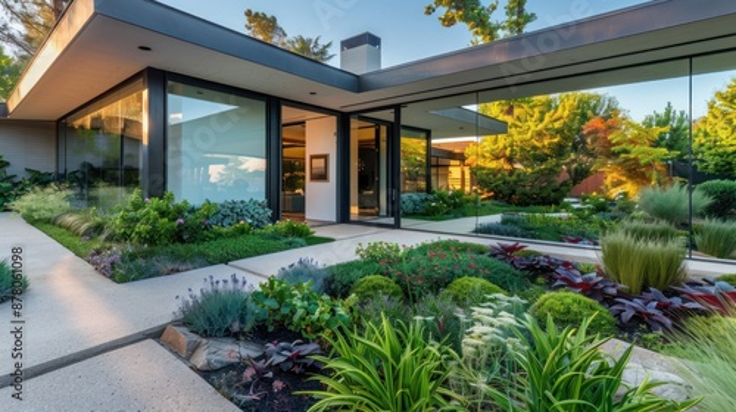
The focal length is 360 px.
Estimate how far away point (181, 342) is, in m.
2.318
